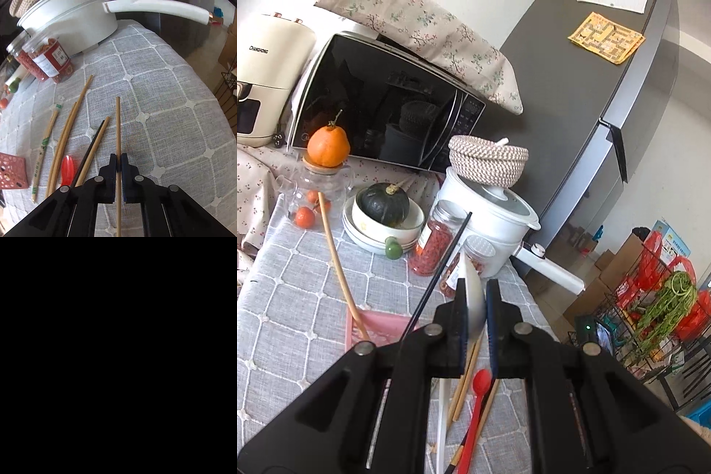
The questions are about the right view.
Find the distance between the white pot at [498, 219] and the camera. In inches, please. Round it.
16 inches
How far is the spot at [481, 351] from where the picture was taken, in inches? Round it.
14 inches
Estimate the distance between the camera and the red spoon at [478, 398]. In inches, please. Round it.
10 inches
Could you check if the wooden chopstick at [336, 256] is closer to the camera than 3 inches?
no
